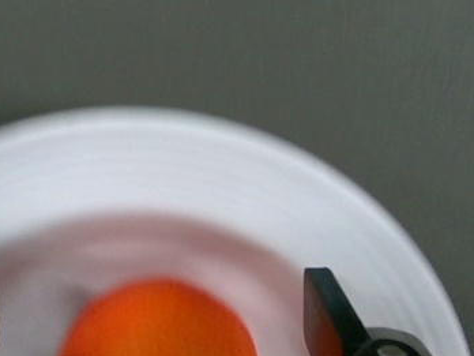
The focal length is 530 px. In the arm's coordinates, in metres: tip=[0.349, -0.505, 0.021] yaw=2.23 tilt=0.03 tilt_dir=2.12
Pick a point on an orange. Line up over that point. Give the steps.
Orange: pixel (161, 351)
Going straight down, the gripper lands at: (152, 303)
Offset right in the picture ≈ 0.004 m
Offset up in the picture ≈ -0.005 m
Picture right, in the arm's axes = (cos(yaw), sin(yaw)) = (cos(2.23), sin(2.23)) = (-0.612, 0.790)
Picture up, in the arm's axes = (-sin(yaw), cos(yaw)) = (-0.790, -0.612)
Move = offset right * picture right + offset up * picture up = 0.004 * (-0.612, 0.790) + (-0.005) * (-0.790, -0.612) = (0.002, 0.006) m
New position = tip + move = (0.349, -0.505) + (0.002, 0.006) = (0.351, -0.499) m
Distance to move = sqrt(0.002^2 + 0.006^2) = 0.006 m
Already lined up (within 0.02 m)? 0.006 < 0.02, so yes
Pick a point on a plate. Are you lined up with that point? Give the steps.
Plate: pixel (127, 167)
Going straight down, the gripper lands at: (152, 303)
Offset right in the picture ≈ -0.006 m
Offset up in the picture ≈ 0.043 m
Picture right, in the arm's axes = (cos(yaw), sin(yaw)) = (cos(2.23), sin(2.23)) = (-0.612, 0.790)
Picture up, in the arm's axes = (-sin(yaw), cos(yaw)) = (-0.790, -0.612)
Move = offset right * picture right + offset up * picture up = -0.006 * (-0.612, 0.790) + 0.043 * (-0.790, -0.612) = (-0.030, -0.031) m
New position = tip + move = (0.349, -0.505) + (-0.030, -0.031) = (0.319, -0.536) m
Distance to move = sqrt((-0.030)^2 + (-0.031)^2) = 0.043 m
Lined up (within 0.02 m)? 0.043 >= 0.02, so no
